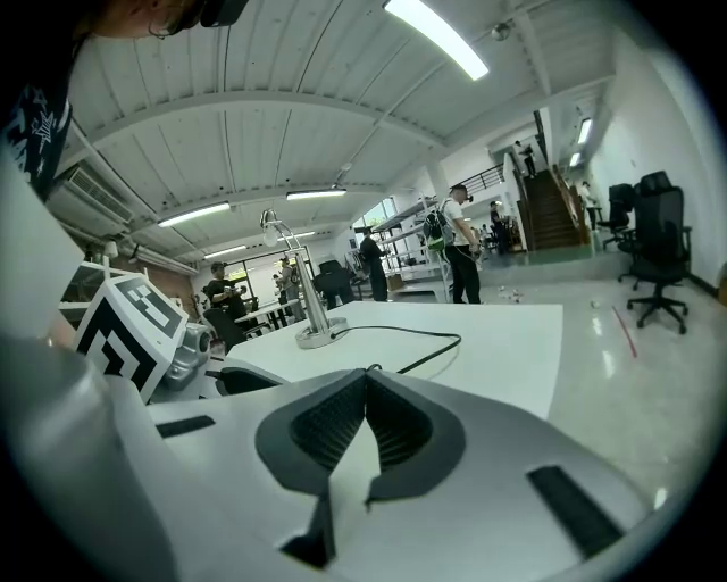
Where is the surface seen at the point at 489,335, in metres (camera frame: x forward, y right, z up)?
(0.222, 0.188, -0.075)

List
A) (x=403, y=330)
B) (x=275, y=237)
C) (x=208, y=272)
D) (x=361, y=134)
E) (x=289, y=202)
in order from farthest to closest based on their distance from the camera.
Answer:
(x=208, y=272) → (x=289, y=202) → (x=361, y=134) → (x=275, y=237) → (x=403, y=330)

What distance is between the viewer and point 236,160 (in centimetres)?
172.5

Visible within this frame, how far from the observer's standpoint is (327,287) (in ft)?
7.902

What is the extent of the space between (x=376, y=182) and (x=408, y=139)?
1.503 metres

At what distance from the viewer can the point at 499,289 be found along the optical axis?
2.358 metres

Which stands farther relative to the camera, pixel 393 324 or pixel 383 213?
pixel 383 213

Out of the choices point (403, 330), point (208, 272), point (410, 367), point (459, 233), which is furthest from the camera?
point (208, 272)

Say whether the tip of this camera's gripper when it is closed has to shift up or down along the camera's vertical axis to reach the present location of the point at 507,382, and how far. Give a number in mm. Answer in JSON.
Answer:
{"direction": "down", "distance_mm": 45}

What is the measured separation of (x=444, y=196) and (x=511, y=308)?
3291 mm

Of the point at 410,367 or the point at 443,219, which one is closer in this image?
the point at 410,367

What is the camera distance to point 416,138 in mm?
2068

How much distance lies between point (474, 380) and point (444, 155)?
12.406ft

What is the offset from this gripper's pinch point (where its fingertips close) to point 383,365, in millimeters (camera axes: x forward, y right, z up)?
(139, 35, -66)

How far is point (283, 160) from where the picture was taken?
2.135 m

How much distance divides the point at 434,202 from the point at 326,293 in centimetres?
260.4

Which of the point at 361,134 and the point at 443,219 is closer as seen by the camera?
the point at 443,219

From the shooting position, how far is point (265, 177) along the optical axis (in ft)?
7.753

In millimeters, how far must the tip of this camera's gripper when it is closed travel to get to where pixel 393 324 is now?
303

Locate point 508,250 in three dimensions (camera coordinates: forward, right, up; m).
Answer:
(3.755, 3.827, 0.969)

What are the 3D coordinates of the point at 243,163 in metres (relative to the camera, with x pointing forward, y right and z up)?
(1.831, -1.743, 1.777)

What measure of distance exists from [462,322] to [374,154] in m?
3.357

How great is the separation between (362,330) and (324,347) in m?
0.103

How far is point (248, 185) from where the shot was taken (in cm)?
236.0

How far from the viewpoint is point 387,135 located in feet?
7.119

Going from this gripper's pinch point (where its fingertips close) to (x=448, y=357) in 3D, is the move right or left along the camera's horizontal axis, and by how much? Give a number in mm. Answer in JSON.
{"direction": "right", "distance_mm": 121}

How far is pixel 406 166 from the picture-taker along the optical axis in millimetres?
3243
